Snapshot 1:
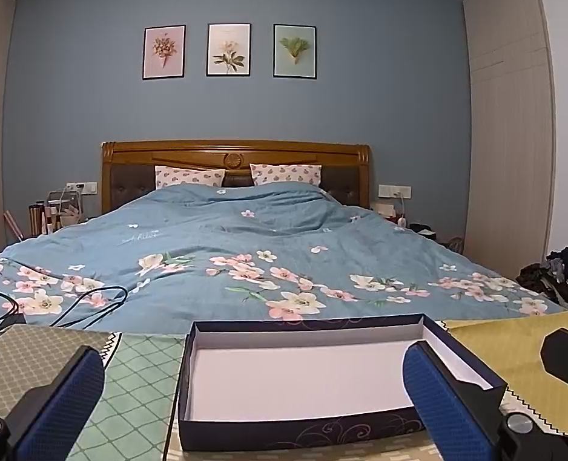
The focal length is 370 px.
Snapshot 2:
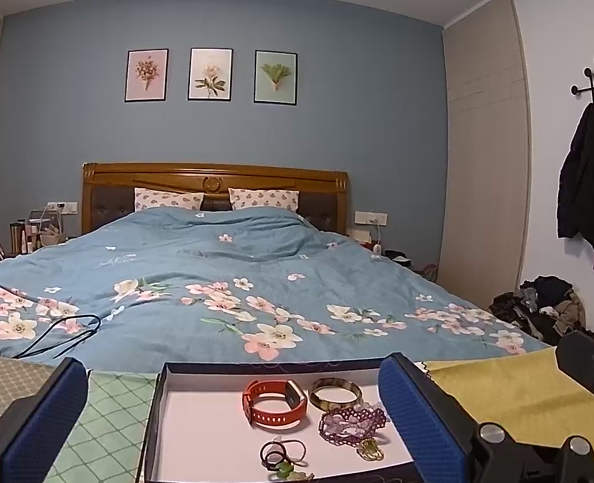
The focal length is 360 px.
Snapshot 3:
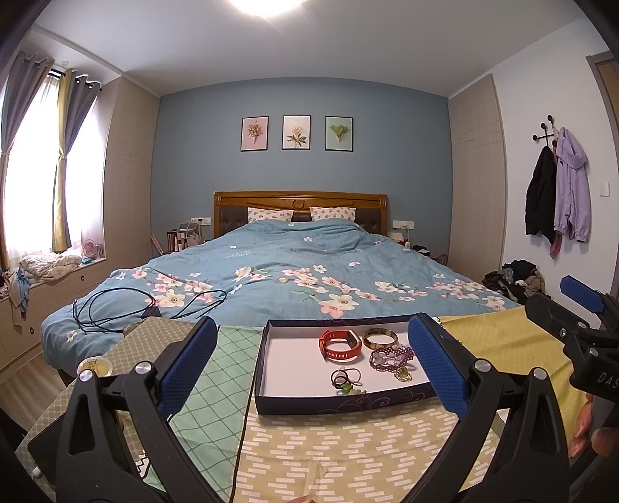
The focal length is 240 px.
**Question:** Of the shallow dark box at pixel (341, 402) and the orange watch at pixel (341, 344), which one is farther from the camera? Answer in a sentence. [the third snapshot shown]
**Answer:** The orange watch is more distant.

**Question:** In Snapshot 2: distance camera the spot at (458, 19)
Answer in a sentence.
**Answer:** The spot at (458, 19) sits about 2.30m away.

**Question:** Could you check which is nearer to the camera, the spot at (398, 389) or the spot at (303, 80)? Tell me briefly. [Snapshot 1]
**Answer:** The spot at (398, 389), I think.

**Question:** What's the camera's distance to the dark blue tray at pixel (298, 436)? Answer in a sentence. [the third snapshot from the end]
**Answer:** The depth is 0.25m.

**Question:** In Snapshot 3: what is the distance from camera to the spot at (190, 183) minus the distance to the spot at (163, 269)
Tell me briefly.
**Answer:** About 1.39m further away.

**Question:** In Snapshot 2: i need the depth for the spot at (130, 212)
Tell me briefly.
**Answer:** 2.17m or so.

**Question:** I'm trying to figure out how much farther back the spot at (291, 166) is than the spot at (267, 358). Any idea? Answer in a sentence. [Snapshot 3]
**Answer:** My estimate is 2.05m.

